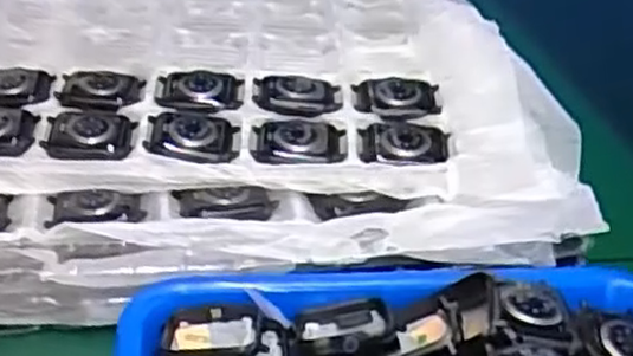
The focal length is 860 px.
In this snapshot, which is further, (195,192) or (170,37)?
(170,37)

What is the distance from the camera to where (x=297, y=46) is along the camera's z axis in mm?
558

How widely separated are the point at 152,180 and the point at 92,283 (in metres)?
0.060

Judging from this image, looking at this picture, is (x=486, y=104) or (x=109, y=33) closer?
(x=486, y=104)

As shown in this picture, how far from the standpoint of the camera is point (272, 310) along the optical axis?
0.397 meters

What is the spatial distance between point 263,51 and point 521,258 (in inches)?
8.46

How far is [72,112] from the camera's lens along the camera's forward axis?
18.11 inches

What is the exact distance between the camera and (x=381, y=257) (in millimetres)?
411

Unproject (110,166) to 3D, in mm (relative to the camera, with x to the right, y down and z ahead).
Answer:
(-105, -6, 427)

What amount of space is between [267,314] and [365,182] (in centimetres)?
8.3

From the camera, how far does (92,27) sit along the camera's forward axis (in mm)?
555

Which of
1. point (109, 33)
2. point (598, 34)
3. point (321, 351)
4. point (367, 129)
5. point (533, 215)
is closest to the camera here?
point (321, 351)

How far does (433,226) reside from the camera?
0.418m

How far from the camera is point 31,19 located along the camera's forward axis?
56.0 cm

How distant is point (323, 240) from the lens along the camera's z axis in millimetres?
408

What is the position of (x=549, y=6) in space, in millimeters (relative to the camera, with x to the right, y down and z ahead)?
(241, -181, 935)

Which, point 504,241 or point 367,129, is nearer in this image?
point 504,241

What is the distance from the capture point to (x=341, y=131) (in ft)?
1.539

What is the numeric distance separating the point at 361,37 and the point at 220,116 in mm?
135

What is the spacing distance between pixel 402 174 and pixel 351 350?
0.103 m

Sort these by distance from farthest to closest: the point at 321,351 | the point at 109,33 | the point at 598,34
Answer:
1. the point at 598,34
2. the point at 109,33
3. the point at 321,351

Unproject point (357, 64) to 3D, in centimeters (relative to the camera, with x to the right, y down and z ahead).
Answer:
(2.6, -7.4, 56.6)

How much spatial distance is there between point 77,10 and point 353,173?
0.272 metres
